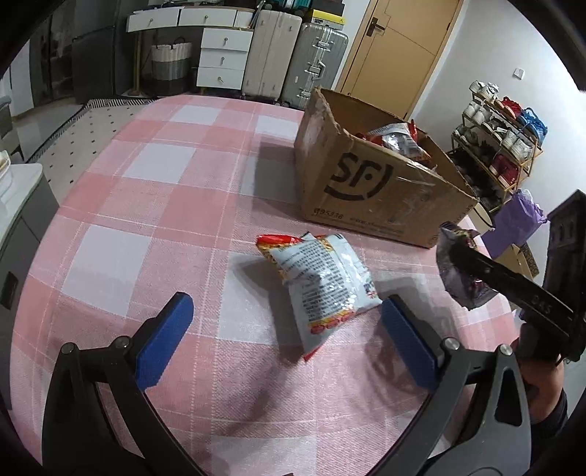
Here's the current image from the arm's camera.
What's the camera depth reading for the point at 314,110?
0.287 meters.
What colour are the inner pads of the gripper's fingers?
The inner pads are blue.
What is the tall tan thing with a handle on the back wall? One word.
Door
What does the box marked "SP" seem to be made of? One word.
Cardboard
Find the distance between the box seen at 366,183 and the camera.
0.234 meters.
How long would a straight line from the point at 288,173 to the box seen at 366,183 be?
0.146 meters.
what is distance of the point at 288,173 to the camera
0.346 meters.
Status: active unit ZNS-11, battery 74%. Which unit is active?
The active unit is ZNS-11.
